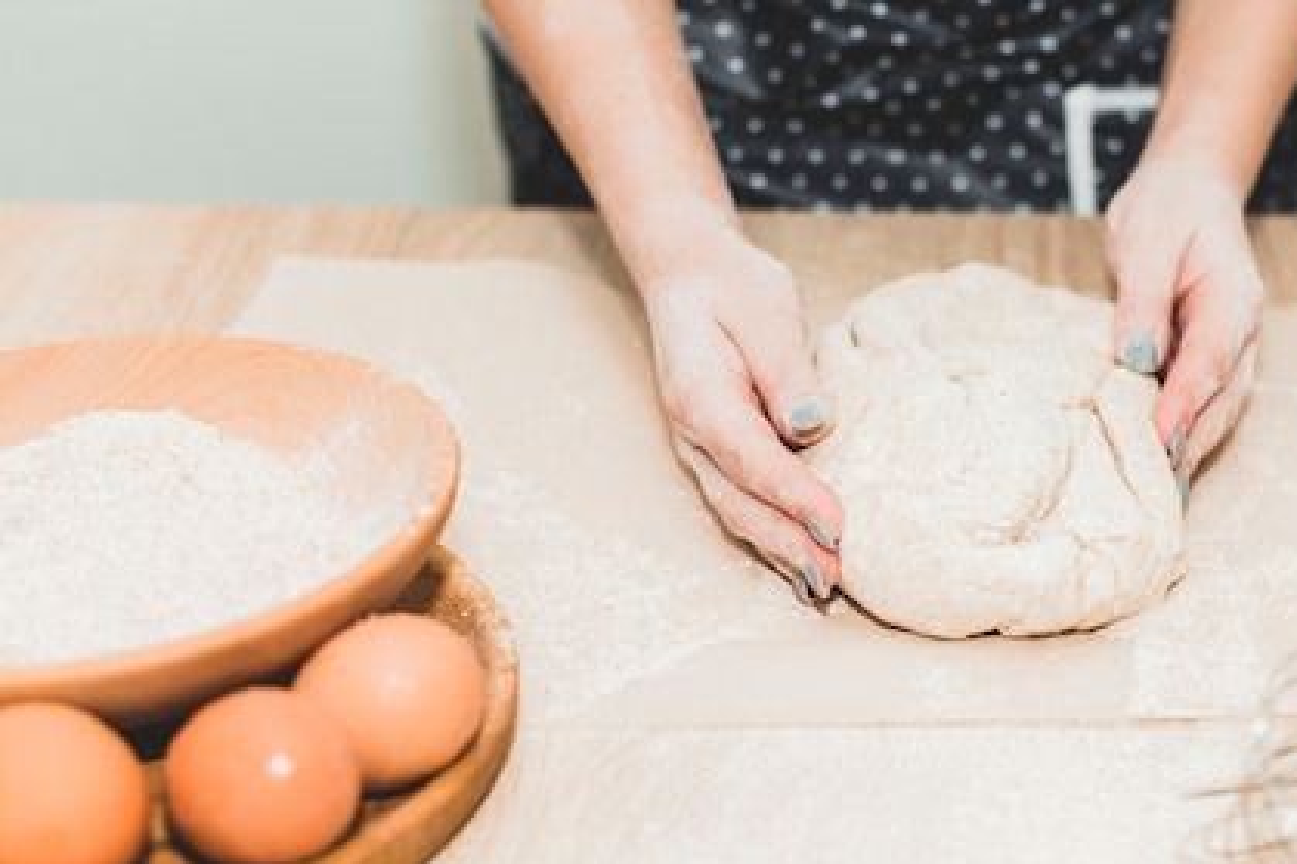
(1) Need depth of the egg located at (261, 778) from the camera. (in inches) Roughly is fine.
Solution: 34 inches.
